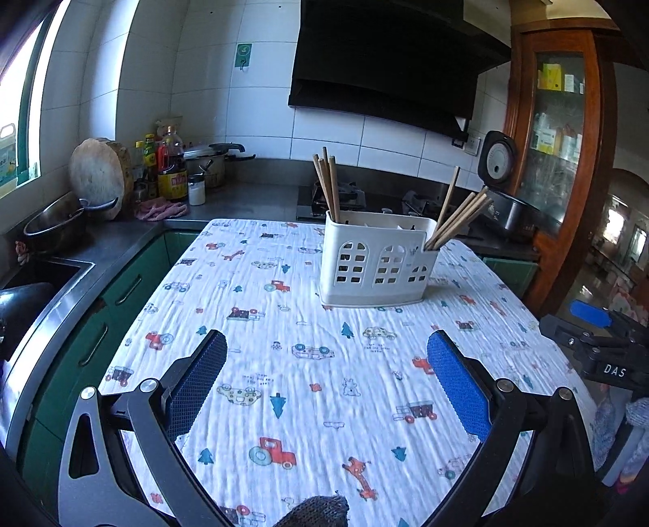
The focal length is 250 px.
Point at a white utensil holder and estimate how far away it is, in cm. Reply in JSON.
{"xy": [377, 262], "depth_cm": 37.4}
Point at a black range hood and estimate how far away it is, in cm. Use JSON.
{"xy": [404, 61], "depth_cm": 81.5}
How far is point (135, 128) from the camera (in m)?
0.680
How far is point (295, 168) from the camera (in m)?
1.124
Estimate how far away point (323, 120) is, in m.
1.037
